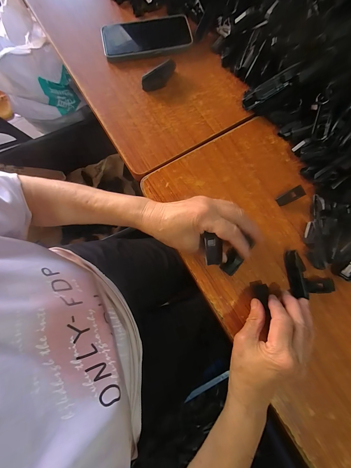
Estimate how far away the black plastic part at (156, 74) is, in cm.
37.5
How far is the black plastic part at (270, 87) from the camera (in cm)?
34.2
